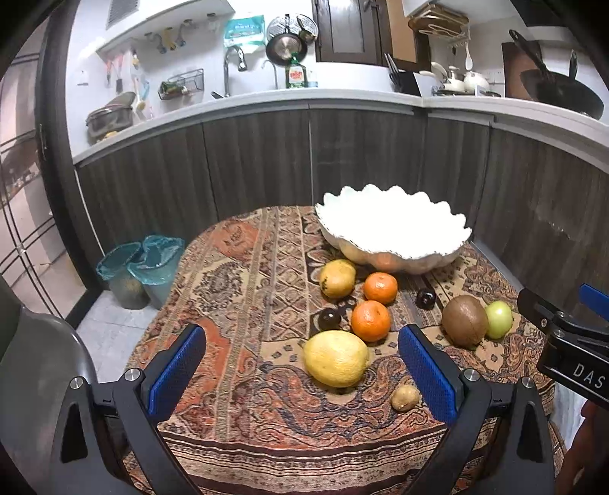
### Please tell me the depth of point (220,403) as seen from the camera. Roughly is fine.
It's about 19 cm away.

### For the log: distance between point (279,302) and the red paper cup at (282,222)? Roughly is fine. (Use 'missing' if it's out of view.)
missing

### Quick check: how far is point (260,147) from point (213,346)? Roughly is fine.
Roughly 74 cm in a straight line.

